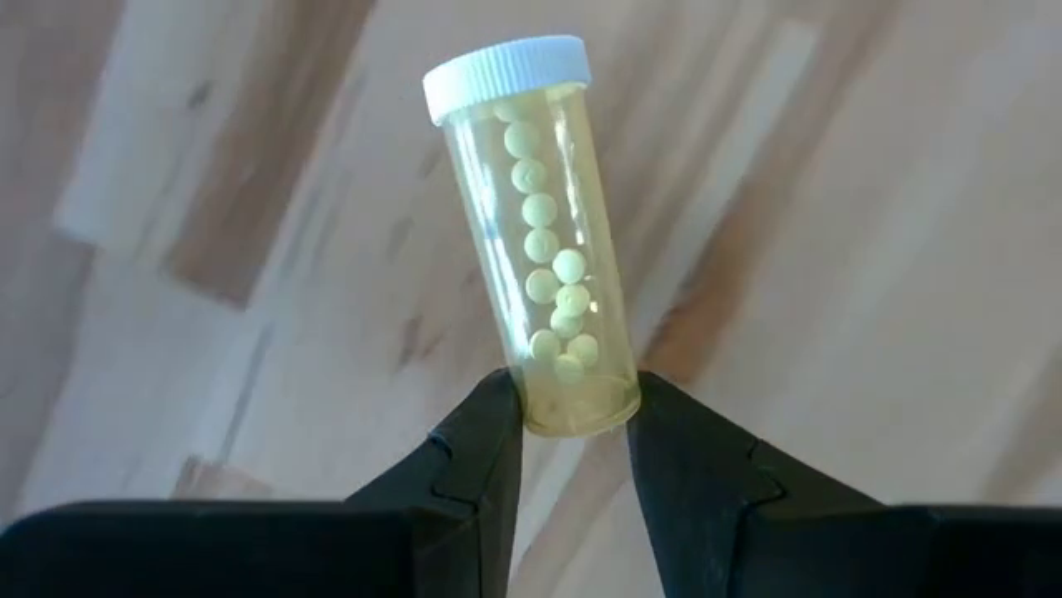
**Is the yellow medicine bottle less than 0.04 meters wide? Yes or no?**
yes

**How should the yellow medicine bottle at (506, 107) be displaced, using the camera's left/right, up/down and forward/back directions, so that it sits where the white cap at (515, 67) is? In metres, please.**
right: 0.001 meters; up: 0.005 meters; back: 0.003 meters

